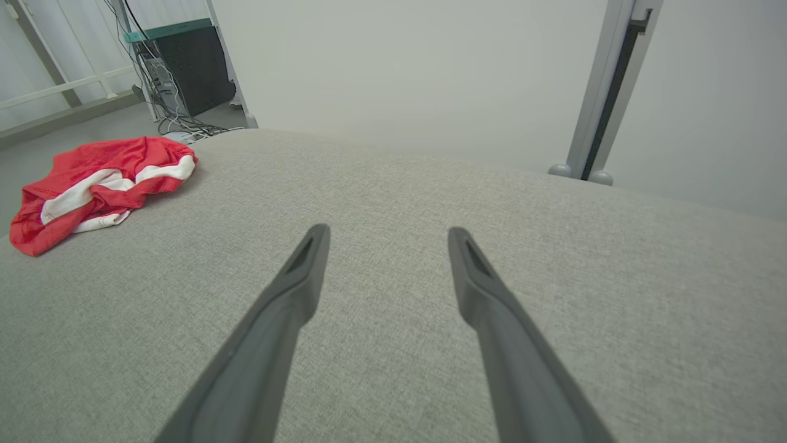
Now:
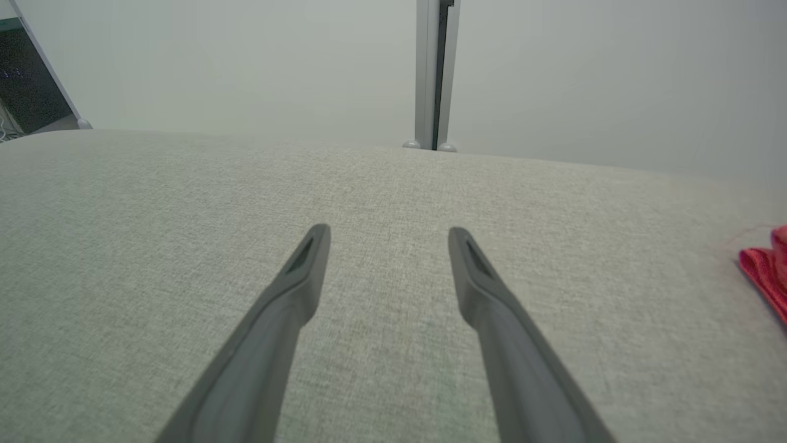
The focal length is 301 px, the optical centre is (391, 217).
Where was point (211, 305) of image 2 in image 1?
hidden
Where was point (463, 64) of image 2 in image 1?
[643, 93]
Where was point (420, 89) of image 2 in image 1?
[585, 114]
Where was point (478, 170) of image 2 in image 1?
[697, 224]
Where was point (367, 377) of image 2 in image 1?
[675, 425]
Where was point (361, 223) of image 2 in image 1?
[605, 269]
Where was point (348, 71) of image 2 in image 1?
[508, 91]
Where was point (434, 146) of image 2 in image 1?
[585, 172]
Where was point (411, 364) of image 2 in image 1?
[710, 420]
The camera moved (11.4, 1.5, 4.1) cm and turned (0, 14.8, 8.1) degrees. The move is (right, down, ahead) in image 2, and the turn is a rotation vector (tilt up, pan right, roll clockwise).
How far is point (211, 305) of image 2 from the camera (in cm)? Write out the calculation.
In image 1: hidden, so can't triangulate
Depth ≈ 14.5 cm
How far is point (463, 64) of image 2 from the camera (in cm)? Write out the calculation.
In image 1: (643, 93)
Lens distortion: too large to triangulate
Depth ≈ 49.2 cm
